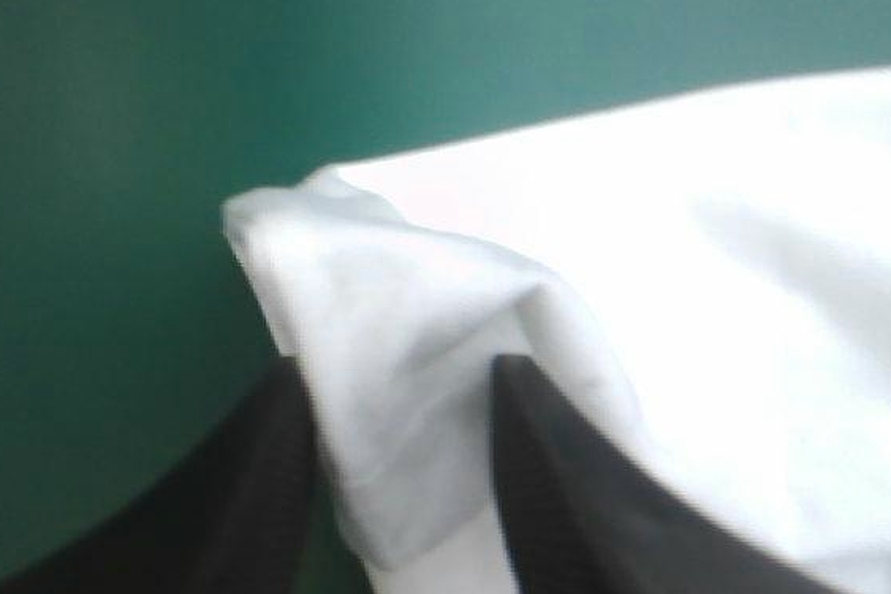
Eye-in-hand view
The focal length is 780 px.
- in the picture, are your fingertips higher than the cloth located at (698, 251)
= no
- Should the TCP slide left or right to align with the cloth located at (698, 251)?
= right
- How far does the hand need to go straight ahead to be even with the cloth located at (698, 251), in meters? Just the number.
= 0.050
